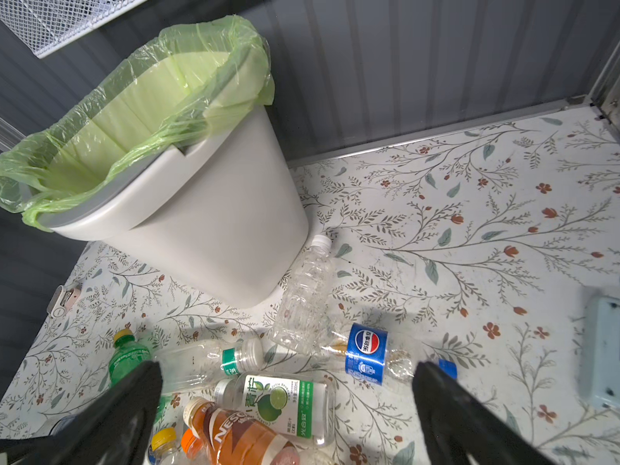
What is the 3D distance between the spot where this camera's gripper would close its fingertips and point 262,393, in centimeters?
27.8

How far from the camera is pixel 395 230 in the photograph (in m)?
0.43

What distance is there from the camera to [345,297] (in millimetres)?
402

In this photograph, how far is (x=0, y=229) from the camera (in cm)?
56.4

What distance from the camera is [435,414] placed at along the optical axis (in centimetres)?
8.3

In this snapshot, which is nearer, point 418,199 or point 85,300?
point 418,199

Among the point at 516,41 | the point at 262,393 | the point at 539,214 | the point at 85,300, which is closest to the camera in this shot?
the point at 262,393

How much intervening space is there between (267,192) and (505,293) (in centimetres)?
31.9

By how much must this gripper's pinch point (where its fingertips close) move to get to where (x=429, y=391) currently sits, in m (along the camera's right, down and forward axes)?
(0.046, -0.003, -0.010)

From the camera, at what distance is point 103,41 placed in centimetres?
41.5

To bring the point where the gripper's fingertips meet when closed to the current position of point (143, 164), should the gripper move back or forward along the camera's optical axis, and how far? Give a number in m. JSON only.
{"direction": "forward", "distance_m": 0.084}

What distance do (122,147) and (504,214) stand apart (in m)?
0.56

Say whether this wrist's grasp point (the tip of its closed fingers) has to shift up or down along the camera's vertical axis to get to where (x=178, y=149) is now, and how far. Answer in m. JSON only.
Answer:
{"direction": "up", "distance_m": 0.108}

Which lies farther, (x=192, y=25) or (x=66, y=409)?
(x=66, y=409)

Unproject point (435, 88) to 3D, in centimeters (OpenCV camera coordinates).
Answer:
(21.6, -23.6, 47.1)

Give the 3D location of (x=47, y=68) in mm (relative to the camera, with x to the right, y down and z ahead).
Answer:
(-507, -298, 454)

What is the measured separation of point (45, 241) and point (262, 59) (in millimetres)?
811

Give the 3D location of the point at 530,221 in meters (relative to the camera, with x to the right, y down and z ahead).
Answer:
(0.296, -0.014, 0.379)

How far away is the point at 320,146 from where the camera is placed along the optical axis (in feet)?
1.93

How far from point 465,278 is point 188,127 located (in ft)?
1.22

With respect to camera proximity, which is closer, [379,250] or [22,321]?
[379,250]

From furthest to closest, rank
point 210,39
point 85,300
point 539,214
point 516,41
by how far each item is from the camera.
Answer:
point 85,300, point 516,41, point 539,214, point 210,39

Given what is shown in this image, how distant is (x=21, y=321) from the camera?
23.18 inches

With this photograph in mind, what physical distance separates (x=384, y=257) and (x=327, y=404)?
0.677 ft

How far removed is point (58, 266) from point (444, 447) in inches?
37.41

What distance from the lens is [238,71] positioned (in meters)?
0.21

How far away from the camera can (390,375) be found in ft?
1.10
